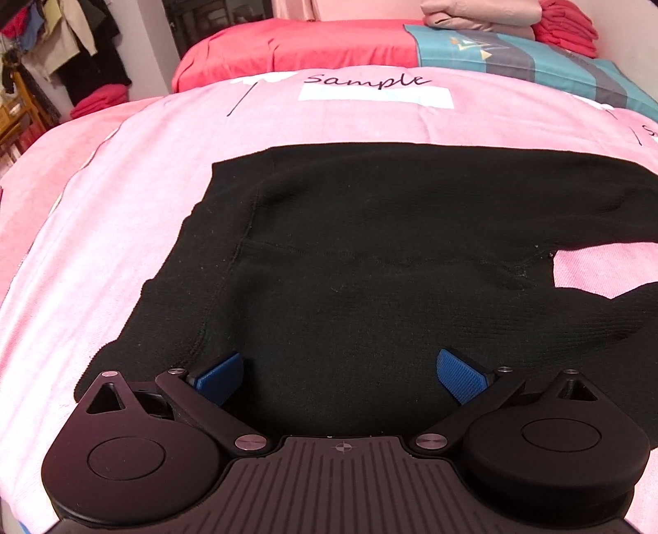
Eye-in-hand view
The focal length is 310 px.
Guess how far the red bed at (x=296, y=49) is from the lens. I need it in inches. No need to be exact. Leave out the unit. 27
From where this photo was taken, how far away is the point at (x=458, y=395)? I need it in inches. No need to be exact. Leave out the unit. 4
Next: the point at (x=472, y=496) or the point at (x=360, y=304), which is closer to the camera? point at (x=472, y=496)
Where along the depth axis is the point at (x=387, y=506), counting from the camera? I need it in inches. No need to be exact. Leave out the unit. 2
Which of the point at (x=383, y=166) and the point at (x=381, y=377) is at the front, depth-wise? point at (x=381, y=377)
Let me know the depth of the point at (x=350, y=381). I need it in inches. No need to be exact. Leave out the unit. 5
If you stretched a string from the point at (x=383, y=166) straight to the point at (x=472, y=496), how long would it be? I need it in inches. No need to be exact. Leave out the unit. 9
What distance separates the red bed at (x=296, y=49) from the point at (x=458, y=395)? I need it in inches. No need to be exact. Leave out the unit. 36
